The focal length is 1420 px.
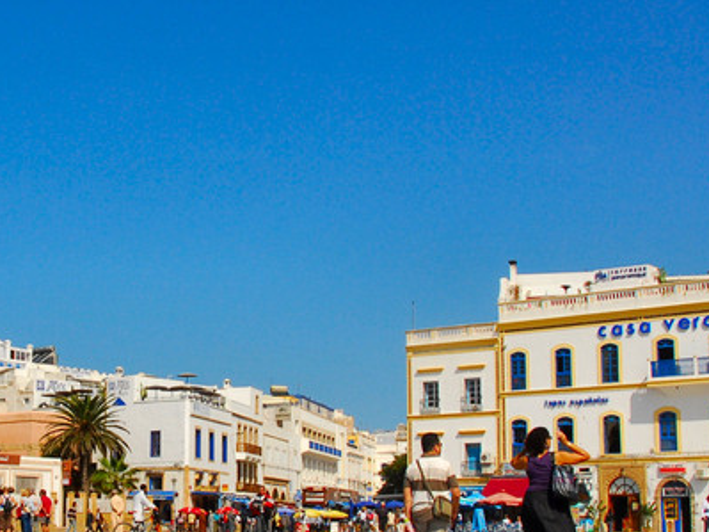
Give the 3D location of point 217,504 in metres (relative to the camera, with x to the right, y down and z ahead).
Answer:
(-7.47, 12.97, 77.41)

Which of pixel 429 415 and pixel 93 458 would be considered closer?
pixel 429 415

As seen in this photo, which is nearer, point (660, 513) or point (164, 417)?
point (660, 513)

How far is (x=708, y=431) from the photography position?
5882 cm

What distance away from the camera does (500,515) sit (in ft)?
176

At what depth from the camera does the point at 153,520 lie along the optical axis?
3260 cm

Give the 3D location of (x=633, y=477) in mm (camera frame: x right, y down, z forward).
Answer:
(11108, 8525, 60086)

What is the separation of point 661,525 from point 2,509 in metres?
31.9

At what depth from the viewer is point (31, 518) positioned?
33223 mm

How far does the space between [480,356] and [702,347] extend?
9894mm

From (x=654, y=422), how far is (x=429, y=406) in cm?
1062

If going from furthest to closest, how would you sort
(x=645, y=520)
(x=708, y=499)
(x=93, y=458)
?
(x=93, y=458)
(x=645, y=520)
(x=708, y=499)

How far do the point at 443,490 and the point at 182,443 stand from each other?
6724cm

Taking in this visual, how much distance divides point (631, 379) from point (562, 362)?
126 inches

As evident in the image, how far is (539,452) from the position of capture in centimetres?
1209

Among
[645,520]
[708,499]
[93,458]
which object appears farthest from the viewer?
[93,458]

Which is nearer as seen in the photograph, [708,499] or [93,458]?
[708,499]

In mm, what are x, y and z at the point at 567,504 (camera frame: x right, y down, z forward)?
(1653, 1876, 11656)

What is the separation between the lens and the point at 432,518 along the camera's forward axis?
12143 millimetres

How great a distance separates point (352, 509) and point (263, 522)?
28076 millimetres

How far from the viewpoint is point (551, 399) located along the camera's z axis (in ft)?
206

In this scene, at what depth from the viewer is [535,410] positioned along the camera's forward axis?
63.1m

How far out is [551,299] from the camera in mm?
63656
